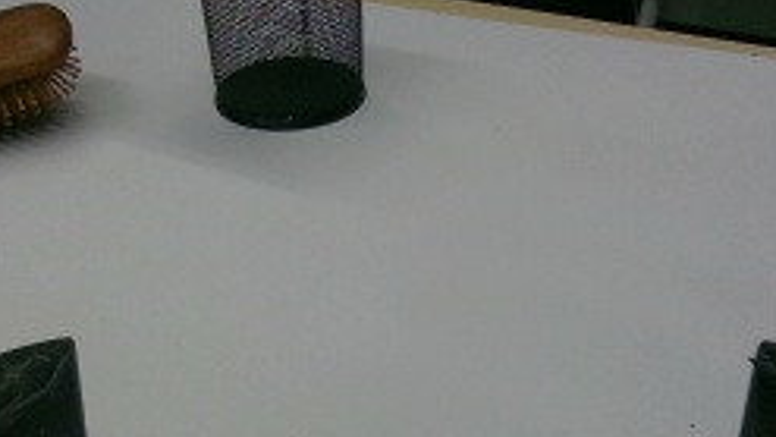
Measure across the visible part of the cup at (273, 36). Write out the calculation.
Physical span ≈ 7.4 cm
Edge pixels: (208, 36), (359, 36)
Span in the image = 359 − 208 = 151 px
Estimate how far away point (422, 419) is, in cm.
20.7
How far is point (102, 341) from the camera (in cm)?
23.7
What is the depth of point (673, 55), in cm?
40.3
